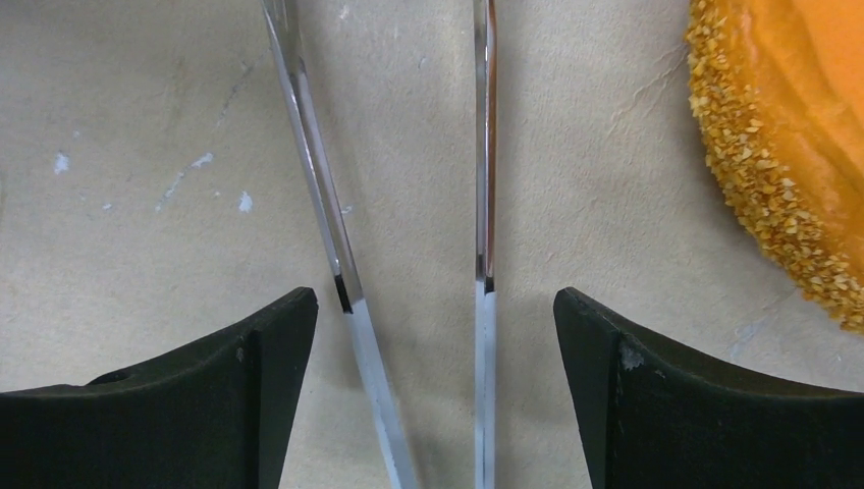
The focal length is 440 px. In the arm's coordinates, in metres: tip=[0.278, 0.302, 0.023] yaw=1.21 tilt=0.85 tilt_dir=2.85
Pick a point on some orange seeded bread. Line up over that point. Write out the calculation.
Orange seeded bread: pixel (775, 60)
Spot straight below the gripper: (438, 292)
Offset right in the picture ≈ 0.081 m
Offset up in the picture ≈ 0.061 m
Picture right, in the arm's axes = (cos(yaw), sin(yaw)) = (cos(1.21), sin(1.21)) = (0.353, 0.936)
Picture up, in the arm's axes = (-sin(yaw), cos(yaw)) = (-0.936, 0.353)
Move = offset right × picture right + offset up × picture up = 0.081 × (0.353, 0.936) + 0.061 × (-0.936, 0.353) = (-0.029, 0.097) m
Goal = tip + move = (0.278, 0.302) + (-0.029, 0.097) = (0.249, 0.399) m
Length of the move = √((-0.029)² + 0.097²) = 0.101 m
Lined up before the move (within 0.02 m)? 0.101 ≥ 0.02, so no
